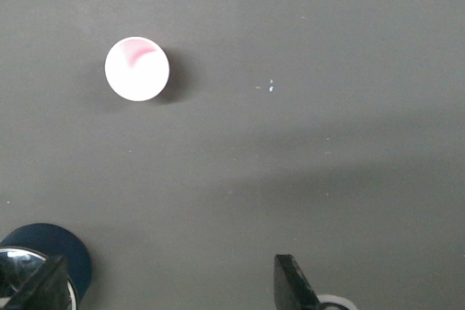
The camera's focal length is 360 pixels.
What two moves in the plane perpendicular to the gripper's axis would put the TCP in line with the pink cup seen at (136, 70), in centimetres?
Left: 7.3 cm and up: 13.6 cm.
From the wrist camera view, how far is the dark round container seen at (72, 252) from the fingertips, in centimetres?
43.7 cm.
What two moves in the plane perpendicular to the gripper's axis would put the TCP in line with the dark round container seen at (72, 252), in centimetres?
Left: 17.9 cm and down: 13.9 cm.
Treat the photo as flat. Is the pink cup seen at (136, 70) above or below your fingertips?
Above.
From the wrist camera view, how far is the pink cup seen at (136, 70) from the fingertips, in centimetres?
38.9 cm.
